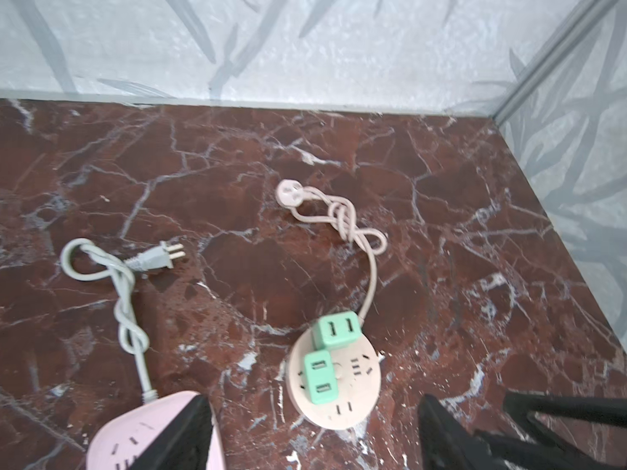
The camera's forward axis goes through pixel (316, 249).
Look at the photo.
From the gripper's fingertips, what is the position of the pink power strip, in inches? Axes: x right, y up, z backward.
(-6.3, -3.8, -5.8)
How is the green plug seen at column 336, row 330 positioned relative to the gripper's fingertips? Answer with x, y, z in inches, where the camera axes are x right, y up, z backward.
(0.8, -0.8, -7.0)
